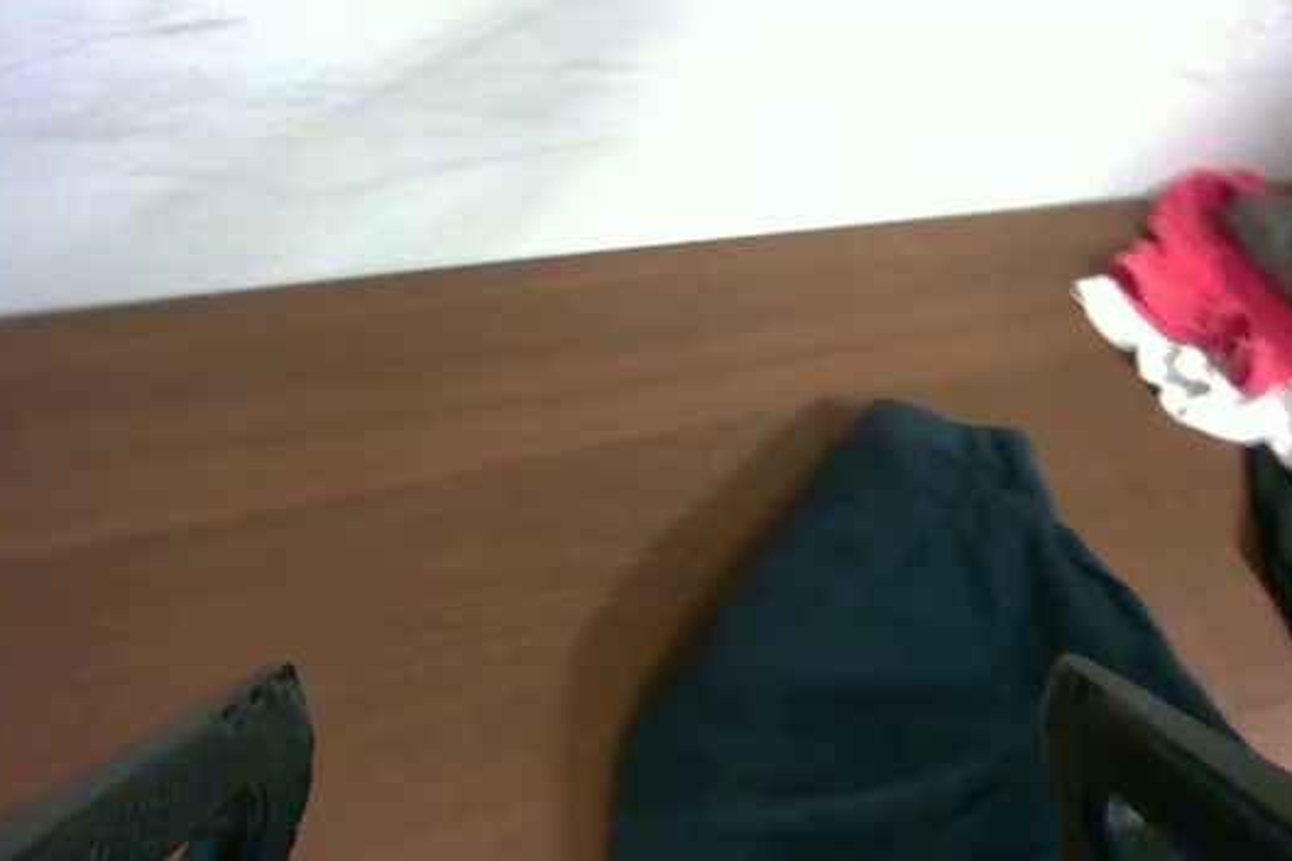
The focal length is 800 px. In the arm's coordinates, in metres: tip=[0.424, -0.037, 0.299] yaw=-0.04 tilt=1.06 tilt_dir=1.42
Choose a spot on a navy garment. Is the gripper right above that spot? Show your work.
Navy garment: at (833, 739)
Spot straight below the gripper: below the picture
Gap right in the picture ≈ 0.118 m
Gap up in the picture ≈ 0.054 m
Picture right, in the arm's axes = (cos(yaw), sin(yaw)) = (cos(-0.04), sin(-0.04)) = (0.999, -0.040)
Picture up, in the arm's axes = (-sin(yaw), cos(yaw)) = (0.040, 0.999)
Move = gap right × picture right + gap up × picture up = 0.118 × (0.999, -0.040) + 0.054 × (0.040, 0.999) = (0.120, 0.049) m
Target = tip + move = (0.424, -0.037) + (0.120, 0.049) = (0.544, 0.012) m
Length of the move = √(0.120² + 0.049²) = 0.130 m
Lined up (within 0.02 m)? 0.130 ≥ 0.02, so no
